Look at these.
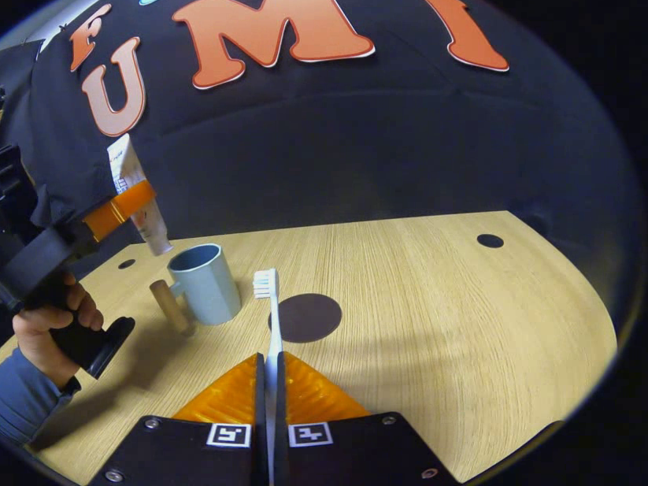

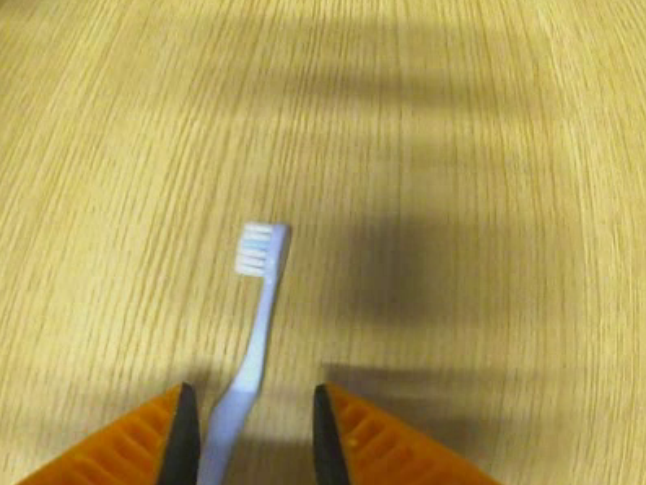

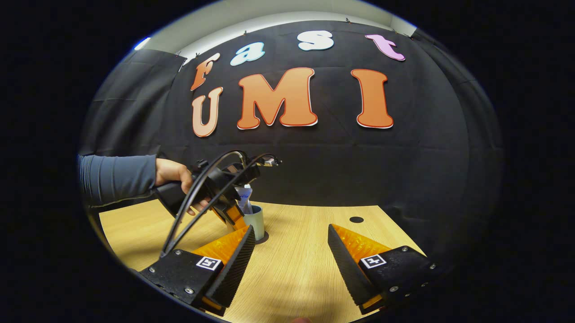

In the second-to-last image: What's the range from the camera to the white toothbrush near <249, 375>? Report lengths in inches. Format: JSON {"result_in": 6.5}
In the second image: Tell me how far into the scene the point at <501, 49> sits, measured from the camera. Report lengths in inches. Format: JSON {"result_in": 8.6}
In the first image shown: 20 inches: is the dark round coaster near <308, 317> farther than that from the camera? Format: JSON {"result": false}
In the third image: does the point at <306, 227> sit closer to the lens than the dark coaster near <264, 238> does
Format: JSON {"result": false}
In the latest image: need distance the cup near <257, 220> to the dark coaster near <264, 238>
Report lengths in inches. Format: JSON {"result_in": 2.9}
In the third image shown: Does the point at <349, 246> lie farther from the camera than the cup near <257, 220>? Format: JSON {"result": false}
